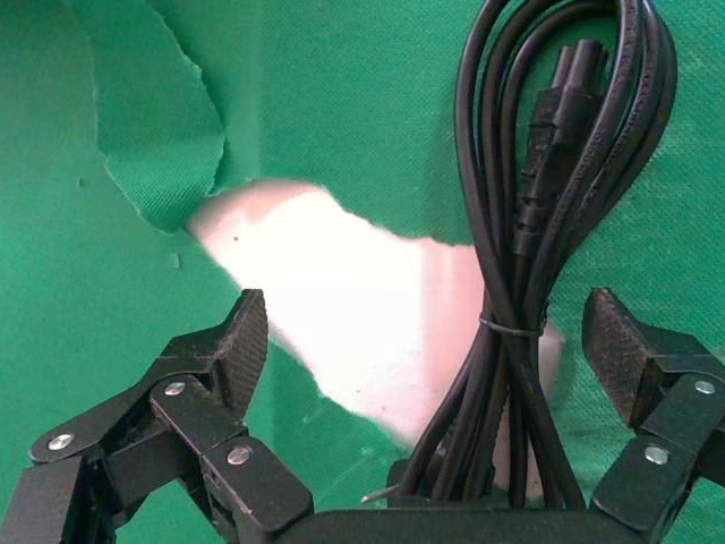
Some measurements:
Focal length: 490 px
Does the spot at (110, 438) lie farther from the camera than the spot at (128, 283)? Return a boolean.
false
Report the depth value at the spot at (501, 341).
154 mm
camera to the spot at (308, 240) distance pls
207 mm
